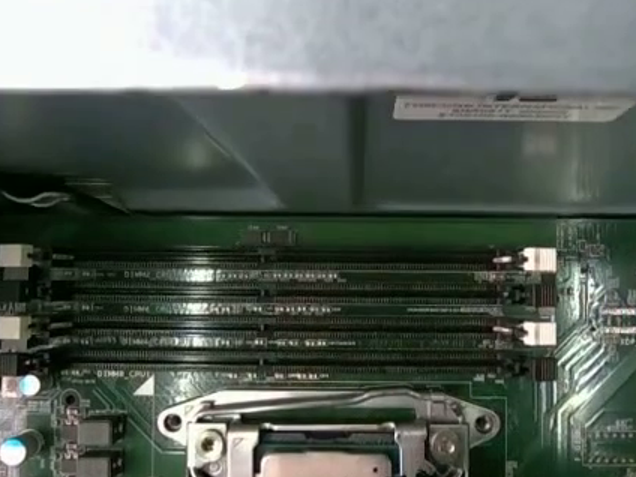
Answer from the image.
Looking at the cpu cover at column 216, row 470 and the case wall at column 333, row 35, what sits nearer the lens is the case wall.
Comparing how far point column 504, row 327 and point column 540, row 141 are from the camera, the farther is point column 504, row 327.
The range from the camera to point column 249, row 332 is 18.1cm.
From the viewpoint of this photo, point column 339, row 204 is 16.6cm away.
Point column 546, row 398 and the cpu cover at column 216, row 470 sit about 10.1cm from each other.
